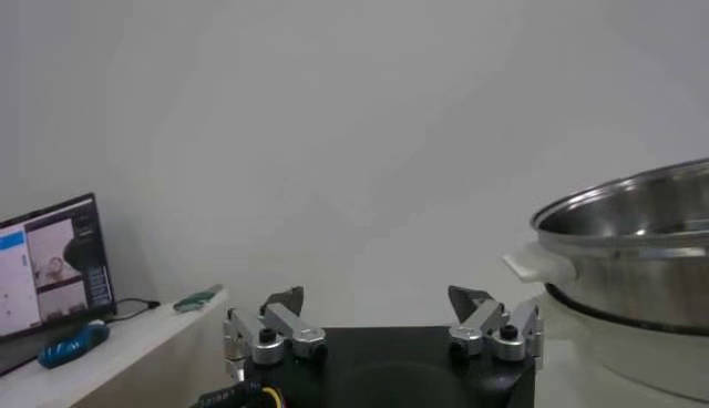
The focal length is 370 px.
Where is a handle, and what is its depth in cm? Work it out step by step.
Pixel: (535, 264)
Opposite edges: (504, 261), (571, 264)
Span in pixels = sqrt((571 - 504)^2 + (264 - 261)^2) = 67 px
Real span ≈ 6.7 cm
Depth = focal length * real span / span in pixels = 370 * 6.7 / 67 = 37.0 cm
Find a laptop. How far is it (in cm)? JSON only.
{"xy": [55, 279], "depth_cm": 73.0}
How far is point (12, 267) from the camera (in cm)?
74.8
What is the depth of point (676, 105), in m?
0.616
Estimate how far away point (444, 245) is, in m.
0.700
